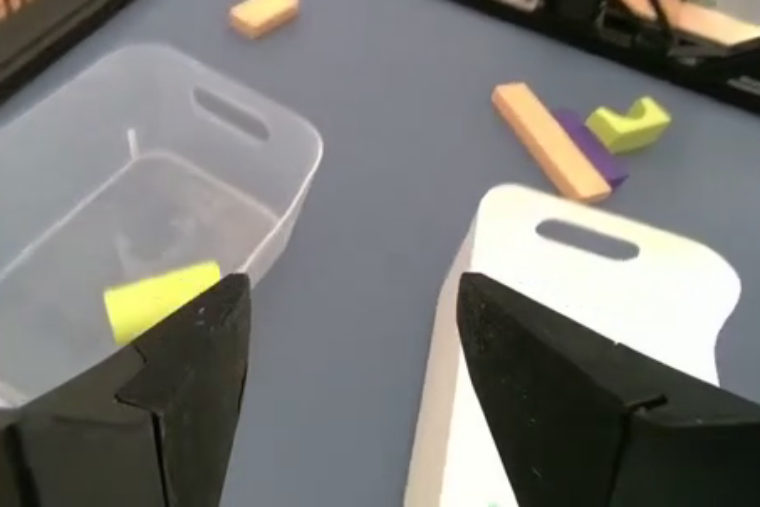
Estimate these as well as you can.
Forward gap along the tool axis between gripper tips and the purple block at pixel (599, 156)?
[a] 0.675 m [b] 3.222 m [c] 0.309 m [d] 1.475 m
c
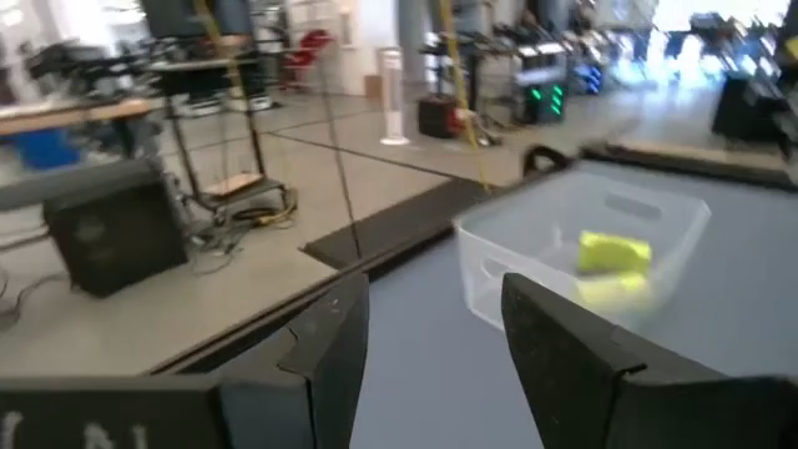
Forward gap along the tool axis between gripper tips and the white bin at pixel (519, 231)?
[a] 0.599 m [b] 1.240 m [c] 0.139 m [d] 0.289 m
d
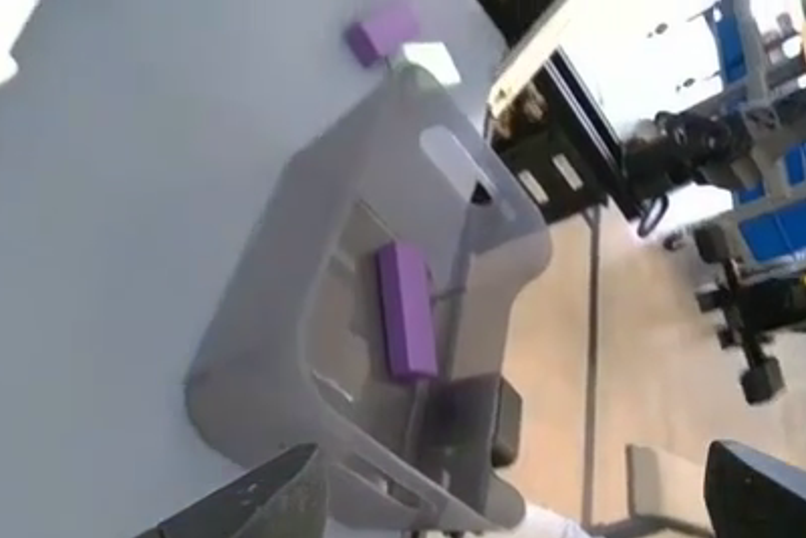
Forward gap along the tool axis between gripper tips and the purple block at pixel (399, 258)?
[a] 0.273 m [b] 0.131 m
a
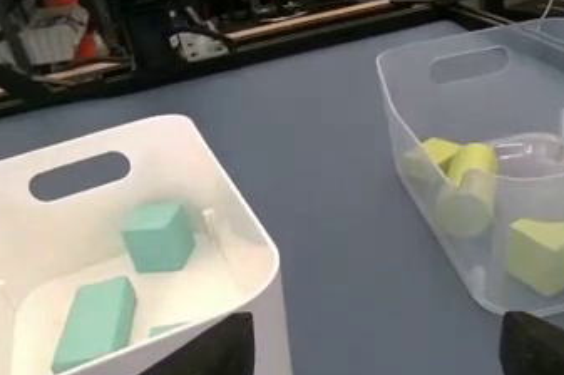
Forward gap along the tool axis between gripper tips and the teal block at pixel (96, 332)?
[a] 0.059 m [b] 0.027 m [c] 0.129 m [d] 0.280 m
c
